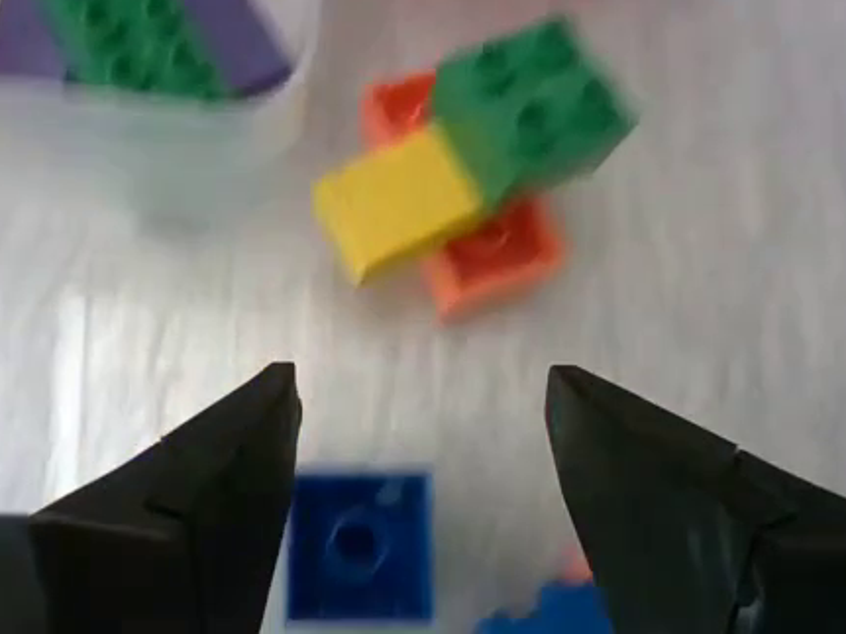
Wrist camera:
| estimated width of the yellow block @ x=401, y=201 | 35 millimetres |
| farthest of the green block @ x=130, y=44 and the yellow block @ x=401, y=201 | The green block |
| Distance (the green block @ x=130, y=44, the small blue block @ x=362, y=542) | 142 millimetres |
| estimated depth of the small blue block @ x=362, y=542 | 143 millimetres |
